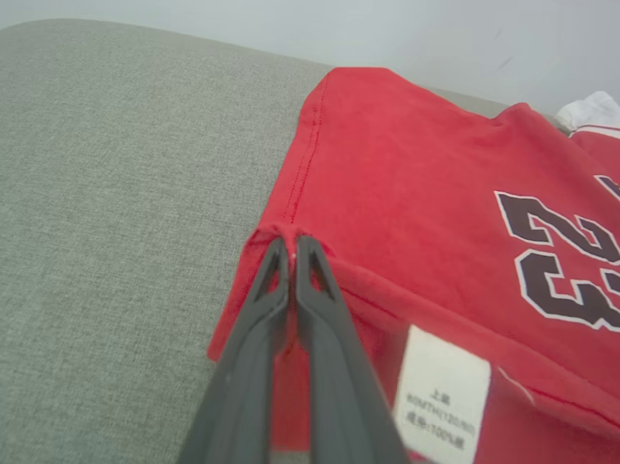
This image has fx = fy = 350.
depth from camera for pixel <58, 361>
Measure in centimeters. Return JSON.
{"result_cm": 12.7}

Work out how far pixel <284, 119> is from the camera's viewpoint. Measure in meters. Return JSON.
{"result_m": 0.251}

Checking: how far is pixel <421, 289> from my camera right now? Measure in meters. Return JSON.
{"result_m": 0.175}

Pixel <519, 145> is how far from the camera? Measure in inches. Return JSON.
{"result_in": 11.2}

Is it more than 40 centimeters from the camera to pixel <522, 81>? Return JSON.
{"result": true}

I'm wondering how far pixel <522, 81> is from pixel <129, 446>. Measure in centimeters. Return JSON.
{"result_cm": 61.9}

